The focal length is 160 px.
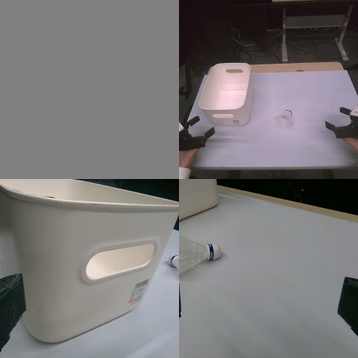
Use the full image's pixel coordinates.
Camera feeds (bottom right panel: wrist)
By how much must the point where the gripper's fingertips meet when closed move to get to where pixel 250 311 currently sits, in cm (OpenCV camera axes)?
(-1.3, 4.4, 7.9)

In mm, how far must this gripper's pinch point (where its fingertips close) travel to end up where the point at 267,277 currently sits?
123

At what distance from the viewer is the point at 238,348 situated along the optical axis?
159 millimetres

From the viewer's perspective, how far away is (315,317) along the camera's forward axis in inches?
7.50

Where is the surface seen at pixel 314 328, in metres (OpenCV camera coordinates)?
(0.047, 0.063, 0.180)

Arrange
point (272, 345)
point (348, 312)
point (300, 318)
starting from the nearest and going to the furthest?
1. point (348, 312)
2. point (272, 345)
3. point (300, 318)

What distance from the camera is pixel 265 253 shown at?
0.278 m

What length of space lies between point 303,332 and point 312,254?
0.467 feet

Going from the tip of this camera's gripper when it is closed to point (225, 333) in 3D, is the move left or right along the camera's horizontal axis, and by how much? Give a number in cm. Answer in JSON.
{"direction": "left", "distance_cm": 3.7}

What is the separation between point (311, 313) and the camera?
0.635ft

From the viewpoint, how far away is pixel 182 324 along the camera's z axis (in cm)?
17.4

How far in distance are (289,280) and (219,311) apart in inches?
4.06

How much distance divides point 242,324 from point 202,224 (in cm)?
26.6

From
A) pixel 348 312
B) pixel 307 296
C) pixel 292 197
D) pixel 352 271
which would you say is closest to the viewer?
pixel 348 312

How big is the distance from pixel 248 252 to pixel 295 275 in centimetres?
9.1

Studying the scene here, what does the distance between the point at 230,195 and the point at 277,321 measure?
0.441m

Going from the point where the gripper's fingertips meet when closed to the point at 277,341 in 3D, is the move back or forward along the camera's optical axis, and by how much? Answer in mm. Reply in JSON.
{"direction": "forward", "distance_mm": 54}

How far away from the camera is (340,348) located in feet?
0.549

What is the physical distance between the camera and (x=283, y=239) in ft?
1.025

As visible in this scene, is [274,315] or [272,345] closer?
[272,345]

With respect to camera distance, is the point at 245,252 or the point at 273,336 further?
the point at 245,252

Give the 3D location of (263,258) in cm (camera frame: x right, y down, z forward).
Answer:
(-0.9, -1.6, 26.7)

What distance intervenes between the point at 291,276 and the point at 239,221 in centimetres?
20.3

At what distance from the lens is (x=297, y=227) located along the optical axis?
13.74 inches

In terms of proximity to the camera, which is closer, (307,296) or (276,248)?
(307,296)

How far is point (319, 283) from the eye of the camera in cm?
23.1

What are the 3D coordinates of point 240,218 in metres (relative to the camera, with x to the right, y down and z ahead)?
(-0.066, -0.117, 0.376)
